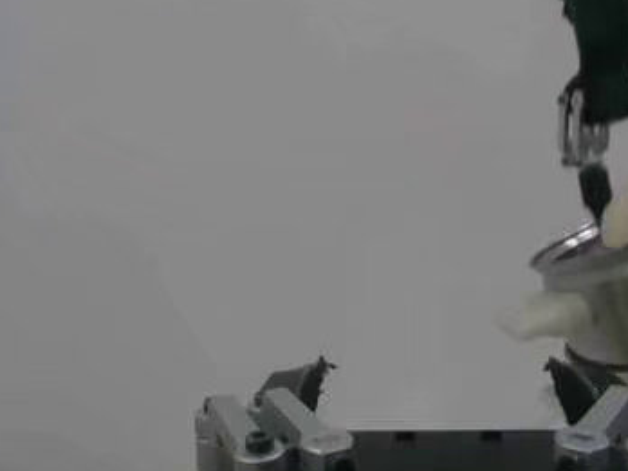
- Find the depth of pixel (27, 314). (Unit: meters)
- Estimated at 0.681 meters.
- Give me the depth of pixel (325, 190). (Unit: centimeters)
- It's 68.6 centimeters away.
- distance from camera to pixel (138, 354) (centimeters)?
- About 67.8 centimeters from the camera.
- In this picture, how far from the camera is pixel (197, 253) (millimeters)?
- Estimated at 683 millimeters.
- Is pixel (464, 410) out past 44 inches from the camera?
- no
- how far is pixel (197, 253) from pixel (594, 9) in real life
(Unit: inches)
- Best guess: 18.5 inches.
